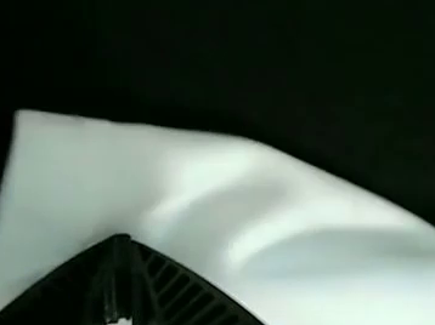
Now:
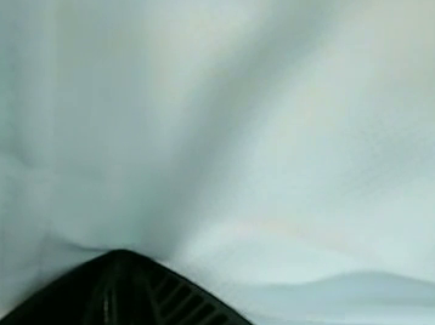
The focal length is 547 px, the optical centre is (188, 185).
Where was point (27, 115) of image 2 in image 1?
out of view
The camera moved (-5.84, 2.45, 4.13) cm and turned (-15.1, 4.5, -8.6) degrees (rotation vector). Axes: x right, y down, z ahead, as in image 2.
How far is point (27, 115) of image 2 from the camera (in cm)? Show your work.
In image 1: out of view, so can't triangulate
Depth by eye ≈ 13.0 cm
